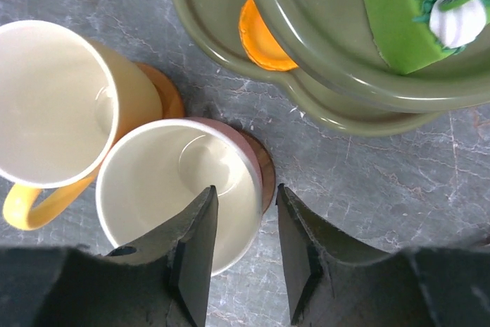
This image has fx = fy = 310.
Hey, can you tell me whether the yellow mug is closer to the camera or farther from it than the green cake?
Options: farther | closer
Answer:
farther
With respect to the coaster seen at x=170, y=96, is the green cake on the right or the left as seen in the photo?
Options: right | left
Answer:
right
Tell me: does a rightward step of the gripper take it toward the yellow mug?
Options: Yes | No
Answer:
No
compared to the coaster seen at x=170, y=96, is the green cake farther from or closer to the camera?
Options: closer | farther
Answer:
closer
